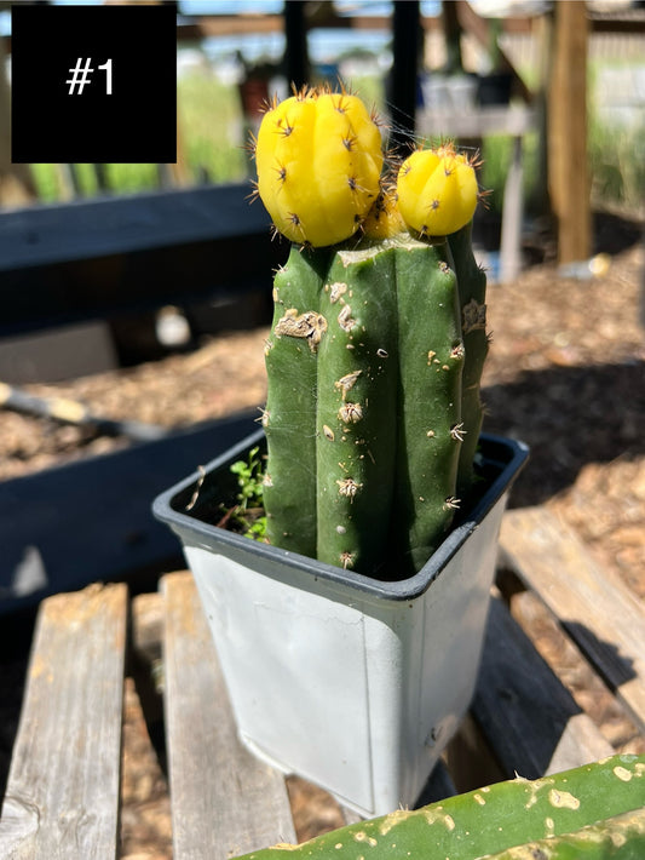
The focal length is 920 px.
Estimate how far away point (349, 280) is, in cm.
27.0
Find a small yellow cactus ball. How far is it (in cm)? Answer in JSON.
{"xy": [318, 166], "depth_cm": 26.5}
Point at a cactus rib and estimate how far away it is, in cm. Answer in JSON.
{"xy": [358, 408], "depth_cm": 27.9}
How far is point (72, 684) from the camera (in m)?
0.398
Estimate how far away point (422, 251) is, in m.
0.270
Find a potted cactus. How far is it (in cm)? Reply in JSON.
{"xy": [360, 464], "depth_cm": 29.0}
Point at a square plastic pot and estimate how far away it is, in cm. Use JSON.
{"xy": [346, 642], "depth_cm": 31.2}
